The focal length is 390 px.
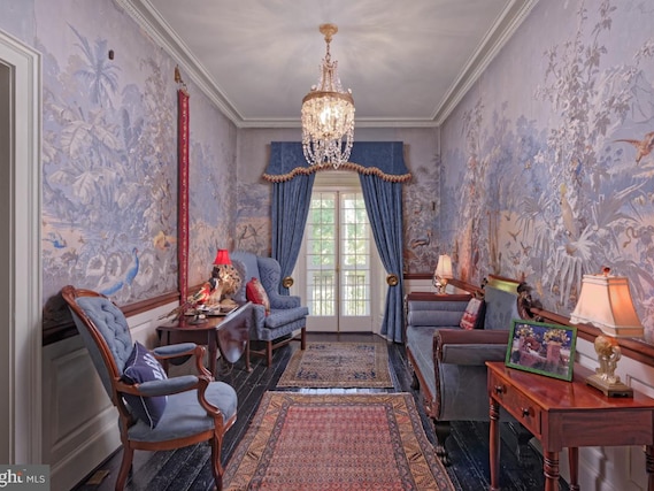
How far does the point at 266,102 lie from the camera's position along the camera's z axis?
513cm

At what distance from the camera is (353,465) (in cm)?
244

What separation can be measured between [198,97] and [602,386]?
14.6 feet

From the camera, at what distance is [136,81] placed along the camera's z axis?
3.08 meters

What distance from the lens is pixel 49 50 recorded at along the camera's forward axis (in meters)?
2.20

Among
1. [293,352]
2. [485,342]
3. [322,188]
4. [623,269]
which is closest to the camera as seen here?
[623,269]

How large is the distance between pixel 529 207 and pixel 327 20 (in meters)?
2.21

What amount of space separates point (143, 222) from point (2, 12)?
158cm

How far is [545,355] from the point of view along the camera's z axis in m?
1.92

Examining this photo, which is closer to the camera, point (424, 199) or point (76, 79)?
point (76, 79)

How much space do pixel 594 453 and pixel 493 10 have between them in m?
3.14

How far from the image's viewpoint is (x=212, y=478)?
7.76 feet

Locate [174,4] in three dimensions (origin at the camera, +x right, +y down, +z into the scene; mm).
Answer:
(-1171, -1852, 2996)

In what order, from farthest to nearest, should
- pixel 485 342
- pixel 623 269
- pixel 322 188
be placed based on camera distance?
1. pixel 322 188
2. pixel 485 342
3. pixel 623 269

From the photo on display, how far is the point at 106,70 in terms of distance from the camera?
2.69 metres

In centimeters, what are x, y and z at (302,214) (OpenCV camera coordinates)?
(-36, -47, 584)

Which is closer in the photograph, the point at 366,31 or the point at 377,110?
the point at 366,31

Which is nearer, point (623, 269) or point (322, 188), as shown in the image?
point (623, 269)

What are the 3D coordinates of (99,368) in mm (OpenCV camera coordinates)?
(-1223, 662, 2112)

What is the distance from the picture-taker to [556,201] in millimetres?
2489

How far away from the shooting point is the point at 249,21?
3197mm

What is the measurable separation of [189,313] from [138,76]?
6.58ft

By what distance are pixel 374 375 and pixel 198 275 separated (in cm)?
226
